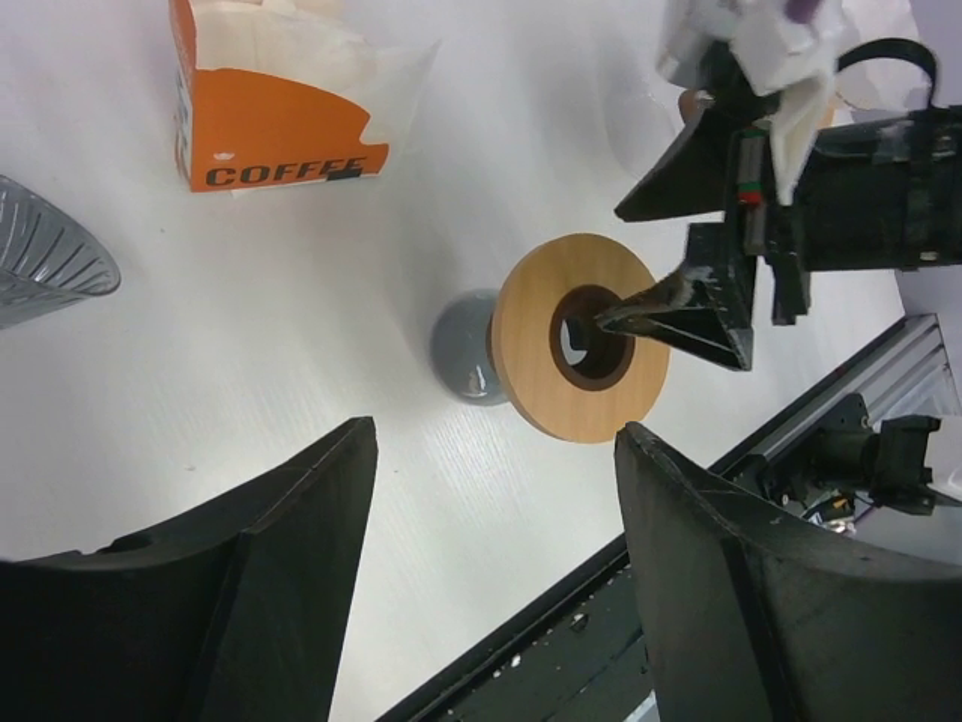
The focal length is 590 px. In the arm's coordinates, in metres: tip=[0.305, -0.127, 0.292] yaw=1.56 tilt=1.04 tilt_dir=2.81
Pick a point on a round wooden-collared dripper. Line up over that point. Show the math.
Round wooden-collared dripper: at (508, 354)
Spot straight below the gripper: (304, 424)
Error right in the picture ≈ 0.080 m
Error up in the picture ≈ 0.038 m
Picture right, in the arm's axes = (cos(yaw), sin(yaw)) = (cos(1.56), sin(1.56)) = (0.011, 1.000)
Picture up, in the arm's axes = (-sin(yaw), cos(yaw)) = (-1.000, 0.011)
Move = error right × picture right + error up × picture up = 0.080 × (0.011, 1.000) + 0.038 × (-1.000, 0.011) = (-0.037, 0.080) m
Goal = tip + move = (0.305, -0.127) + (-0.037, 0.080) = (0.268, -0.047) m
Length of the move = √((-0.037)² + 0.080²) = 0.088 m
Lined up before the move (within 0.02 m)? 0.088 ≥ 0.02, so no
